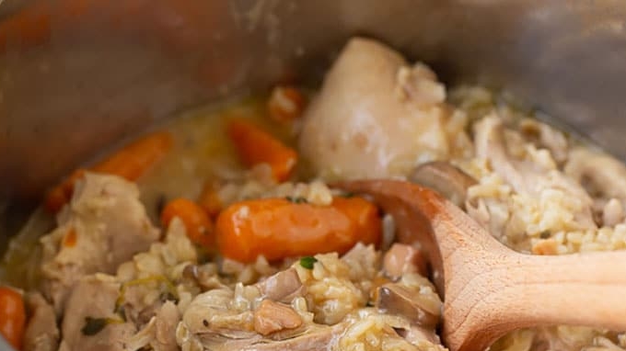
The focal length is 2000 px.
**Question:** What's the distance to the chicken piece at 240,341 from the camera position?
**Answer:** Maybe 0.531 m.

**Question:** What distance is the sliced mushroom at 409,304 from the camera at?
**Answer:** Maybe 0.537 m.

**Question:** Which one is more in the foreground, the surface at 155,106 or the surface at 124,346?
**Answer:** The closer one is the surface at 124,346.

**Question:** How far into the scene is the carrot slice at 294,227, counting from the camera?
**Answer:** Roughly 0.571 m.

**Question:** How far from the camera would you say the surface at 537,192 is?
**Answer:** Approximately 0.577 m.

